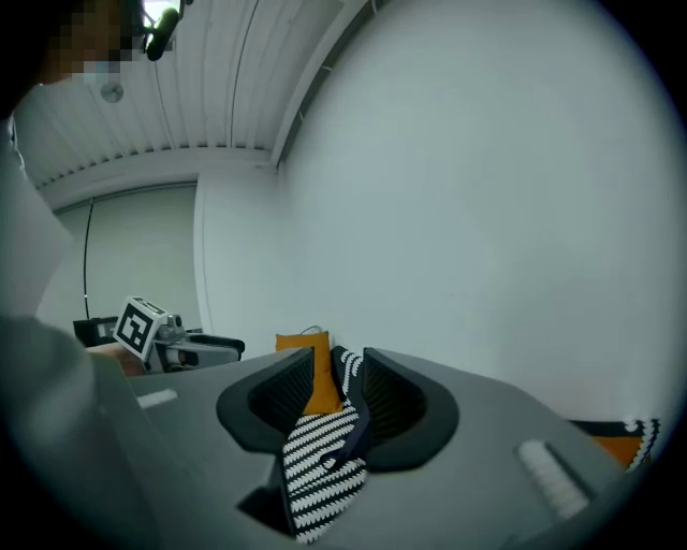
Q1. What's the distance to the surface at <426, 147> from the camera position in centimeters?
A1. 49cm, roughly.

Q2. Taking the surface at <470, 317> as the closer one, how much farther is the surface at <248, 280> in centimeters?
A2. Something like 146cm.

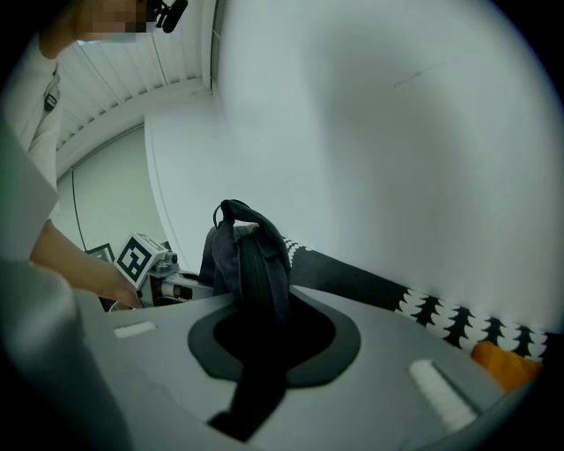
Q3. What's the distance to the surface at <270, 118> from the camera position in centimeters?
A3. 51cm, roughly.

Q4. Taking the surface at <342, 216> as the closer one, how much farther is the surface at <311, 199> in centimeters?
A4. Something like 11cm.

